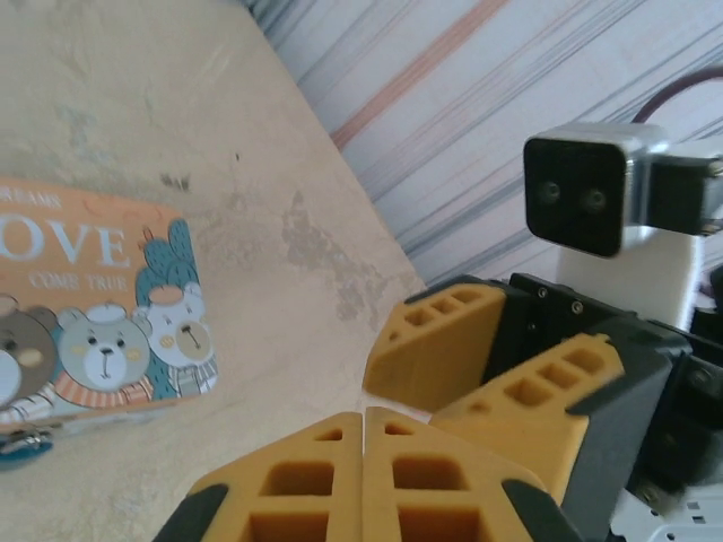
Give the range difference of the point at [471, 34] relative to the point at [243, 227]. Use a full sentence. The depth of the point at [471, 34] minus the depth of the point at [243, 227] comes out to 0.163 metres.
Give the range difference of the point at [491, 265] relative to the point at [632, 375]. Use a full sentence. The depth of the point at [491, 265] minus the depth of the point at [632, 375] comes out to 0.591 metres.
Give the range difference of the orange tin located at [102, 304] relative to the point at [313, 436]. Answer in a sentence. The depth of the orange tin located at [102, 304] minus the depth of the point at [313, 436] comes out to 0.157 metres.
Give the range difference of the point at [149, 430] relative to the point at [68, 343]. Use a full sentence. The depth of the point at [149, 430] minus the depth of the point at [68, 343] comes out to 0.079 metres.
distance from the orange tin located at [102, 304] to the point at [243, 227]? Answer in a sentence. The direct distance between the orange tin located at [102, 304] and the point at [243, 227] works out to 0.225 metres.
What's the as-the-crow-flies distance from the point at [632, 375] to the point at [149, 430]? Answer in a sentence. Measured point to point, the point at [632, 375] and the point at [149, 430] are 0.290 metres apart.
